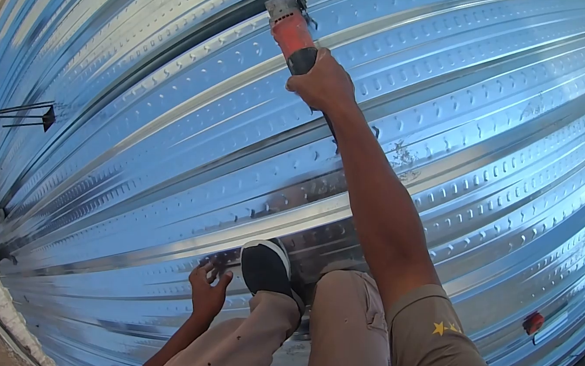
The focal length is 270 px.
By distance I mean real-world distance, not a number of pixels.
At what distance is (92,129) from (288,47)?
0.720 metres

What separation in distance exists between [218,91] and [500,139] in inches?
25.75

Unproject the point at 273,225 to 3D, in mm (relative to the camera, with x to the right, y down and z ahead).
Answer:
(-42, 97, 611)

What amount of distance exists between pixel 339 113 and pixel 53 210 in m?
1.091

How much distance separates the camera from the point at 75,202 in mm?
676

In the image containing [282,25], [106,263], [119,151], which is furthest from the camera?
[106,263]

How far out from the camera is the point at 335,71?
37.2 cm

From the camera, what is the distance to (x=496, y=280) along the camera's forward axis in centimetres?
51.1

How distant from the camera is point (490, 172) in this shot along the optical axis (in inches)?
17.99

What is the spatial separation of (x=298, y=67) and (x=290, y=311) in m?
0.472

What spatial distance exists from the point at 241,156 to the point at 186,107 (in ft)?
0.566

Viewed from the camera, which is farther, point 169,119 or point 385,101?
point 169,119

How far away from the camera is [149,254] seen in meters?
0.719

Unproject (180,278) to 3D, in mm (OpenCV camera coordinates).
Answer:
(-321, 282, 692)

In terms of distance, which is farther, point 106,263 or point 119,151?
point 106,263

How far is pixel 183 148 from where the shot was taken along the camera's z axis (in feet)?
1.859

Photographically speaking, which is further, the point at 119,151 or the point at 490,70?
the point at 119,151

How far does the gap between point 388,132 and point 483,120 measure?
23.7 cm

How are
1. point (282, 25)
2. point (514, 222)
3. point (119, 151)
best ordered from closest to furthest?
point (282, 25)
point (514, 222)
point (119, 151)

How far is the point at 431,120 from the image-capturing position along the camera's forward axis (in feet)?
1.637

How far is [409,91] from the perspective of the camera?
1.619 ft

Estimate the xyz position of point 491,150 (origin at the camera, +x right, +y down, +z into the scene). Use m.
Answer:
(0.459, -0.064, 0.487)

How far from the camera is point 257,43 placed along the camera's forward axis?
1.744ft
